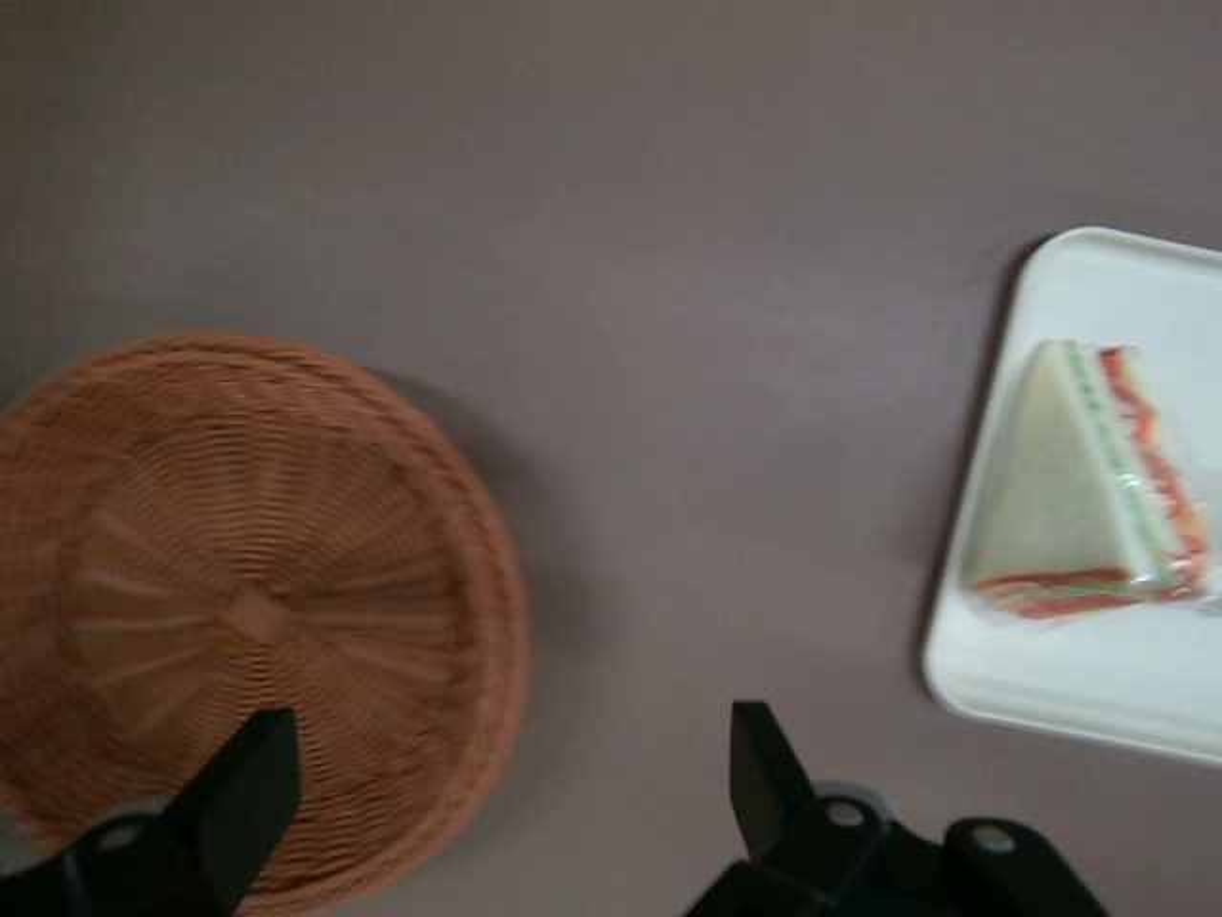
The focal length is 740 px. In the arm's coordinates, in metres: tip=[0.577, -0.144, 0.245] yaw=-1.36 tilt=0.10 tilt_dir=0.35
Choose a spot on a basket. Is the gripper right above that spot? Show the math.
Basket: pixel (247, 593)
Going straight down, the gripper lands at: (598, 534)
Error right in the picture ≈ -0.192 m
Error up in the picture ≈ -0.028 m
Picture right, in the arm's axes = (cos(yaw), sin(yaw)) = (cos(-1.36), sin(-1.36)) = (0.209, -0.978)
Picture up, in the arm's axes = (-sin(yaw), cos(yaw)) = (0.978, 0.209)
Move = error right × picture right + error up × picture up = -0.192 × (0.209, -0.978) + (-0.028) × (0.978, 0.209) = (-0.068, 0.182) m
New position = tip + move = (0.577, -0.144) + (-0.068, 0.182) = (0.509, 0.038) m
Length of the move = √((-0.068)² + 0.182²) = 0.194 m
Lined up (within 0.02 m)? 0.194 ≥ 0.02, so no
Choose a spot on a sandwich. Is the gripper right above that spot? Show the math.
Sandwich: pixel (1087, 491)
Going straight down, the gripper lands at: (598, 534)
Error right in the picture ≈ 0.235 m
Error up in the picture ≈ 0.025 m
Picture right, in the arm's axes = (cos(yaw), sin(yaw)) = (cos(-1.36), sin(-1.36)) = (0.209, -0.978)
Picture up, in the arm's axes = (-sin(yaw), cos(yaw)) = (0.978, 0.209)
Move = error right × picture right + error up × picture up = 0.235 × (0.209, -0.978) + 0.025 × (0.978, 0.209) = (0.074, -0.225) m
New position = tip + move = (0.577, -0.144) + (0.074, -0.225) = (0.651, -0.369) m
Length of the move = √(0.074² + (-0.225)²) = 0.237 m
Lined up (within 0.02 m)? 0.237 ≥ 0.02, so no
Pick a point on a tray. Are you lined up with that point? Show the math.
Tray: pixel (1098, 694)
Going straight down, the gripper lands at: (598, 534)
Error right in the picture ≈ 0.277 m
Error up in the picture ≈ -0.094 m
Picture right, in the arm's axes = (cos(yaw), sin(yaw)) = (cos(-1.36), sin(-1.36)) = (0.209, -0.978)
Picture up, in the arm's axes = (-sin(yaw), cos(yaw)) = (0.978, 0.209)
Move = error right × picture right + error up × picture up = 0.277 × (0.209, -0.978) + (-0.094) × (0.978, 0.209) = (-0.034, -0.291) m
New position = tip + move = (0.577, -0.144) + (-0.034, -0.291) = (0.543, -0.435) m
Length of the move = √((-0.034)² + (-0.291)²) = 0.293 m
Lined up (within 0.02 m)? 0.293 ≥ 0.02, so no
